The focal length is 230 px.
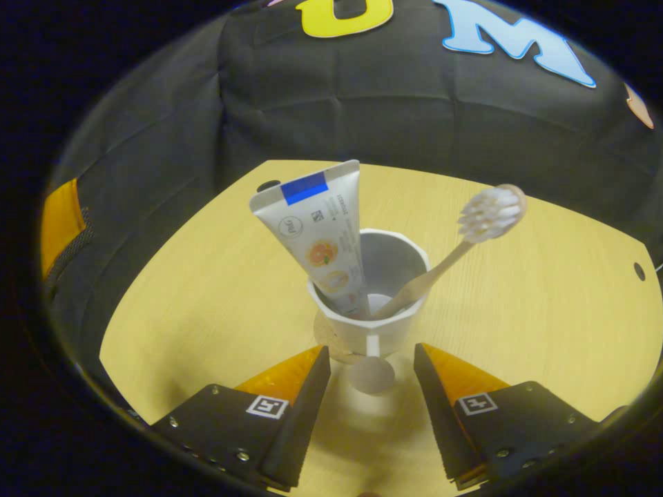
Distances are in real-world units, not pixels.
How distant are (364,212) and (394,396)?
0.955ft

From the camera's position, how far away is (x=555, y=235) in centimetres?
22.8

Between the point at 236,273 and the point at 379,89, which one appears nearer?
the point at 236,273

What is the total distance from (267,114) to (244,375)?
769 millimetres

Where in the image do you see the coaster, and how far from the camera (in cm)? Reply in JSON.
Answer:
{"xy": [328, 336], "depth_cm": 21.4}

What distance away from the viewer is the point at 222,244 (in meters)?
0.362

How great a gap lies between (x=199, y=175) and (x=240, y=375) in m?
0.761

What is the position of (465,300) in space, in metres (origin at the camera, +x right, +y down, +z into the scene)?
(0.148, 0.067, 0.211)

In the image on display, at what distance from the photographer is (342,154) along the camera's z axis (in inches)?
22.66

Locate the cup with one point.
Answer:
(369, 314)

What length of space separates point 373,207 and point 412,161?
9.80 inches

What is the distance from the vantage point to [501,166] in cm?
35.2

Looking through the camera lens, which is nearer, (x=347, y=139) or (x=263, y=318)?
(x=263, y=318)

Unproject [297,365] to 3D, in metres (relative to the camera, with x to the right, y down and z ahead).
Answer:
(-0.023, 0.075, 0.111)

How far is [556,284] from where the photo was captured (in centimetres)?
17.8

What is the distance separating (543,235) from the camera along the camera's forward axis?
0.772 ft

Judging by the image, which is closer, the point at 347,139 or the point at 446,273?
the point at 446,273

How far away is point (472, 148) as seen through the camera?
1.219ft

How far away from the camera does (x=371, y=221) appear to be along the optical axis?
0.329 metres
